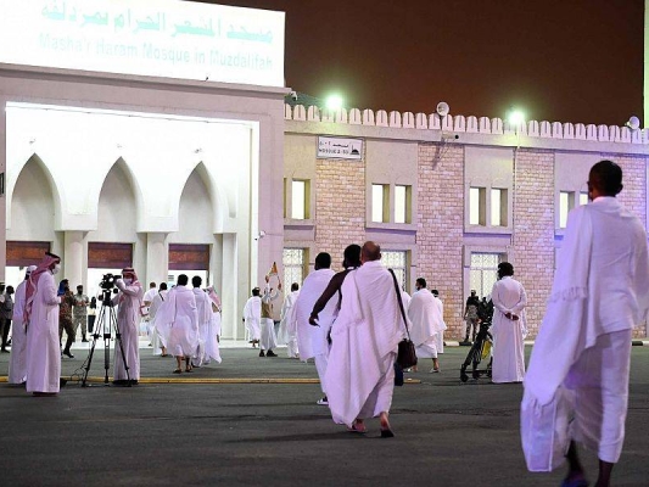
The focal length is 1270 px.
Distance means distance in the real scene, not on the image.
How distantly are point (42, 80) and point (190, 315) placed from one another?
463 inches

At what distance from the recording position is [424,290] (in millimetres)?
24008

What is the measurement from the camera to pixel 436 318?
75.9 ft

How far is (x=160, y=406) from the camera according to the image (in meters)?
13.5

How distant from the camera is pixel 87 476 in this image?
312 inches

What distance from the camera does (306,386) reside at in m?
17.1

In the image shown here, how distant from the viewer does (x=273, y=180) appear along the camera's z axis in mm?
33412

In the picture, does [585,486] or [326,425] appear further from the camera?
[326,425]

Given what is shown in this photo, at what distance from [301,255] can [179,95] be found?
5657mm

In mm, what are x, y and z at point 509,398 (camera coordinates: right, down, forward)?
(2209, 1853, 15162)

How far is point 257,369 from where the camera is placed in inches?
842

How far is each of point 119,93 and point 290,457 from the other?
23.6m

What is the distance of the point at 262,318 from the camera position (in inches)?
1068

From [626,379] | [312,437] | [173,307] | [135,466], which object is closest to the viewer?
[626,379]

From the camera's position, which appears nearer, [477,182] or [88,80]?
[88,80]

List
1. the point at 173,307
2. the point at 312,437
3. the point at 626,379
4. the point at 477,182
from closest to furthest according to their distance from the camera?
the point at 626,379 < the point at 312,437 < the point at 173,307 < the point at 477,182

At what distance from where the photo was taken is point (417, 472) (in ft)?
26.8

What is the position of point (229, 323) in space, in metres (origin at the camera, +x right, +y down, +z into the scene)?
(-2.54, 2.14, 34.07)

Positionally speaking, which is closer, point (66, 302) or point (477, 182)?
point (66, 302)

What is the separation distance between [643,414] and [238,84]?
2157 cm

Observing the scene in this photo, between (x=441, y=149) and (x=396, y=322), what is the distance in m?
25.5

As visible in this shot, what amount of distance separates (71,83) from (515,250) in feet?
46.1

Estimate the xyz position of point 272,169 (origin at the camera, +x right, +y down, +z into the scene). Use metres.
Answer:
(-1.38, -1.94, 33.44)
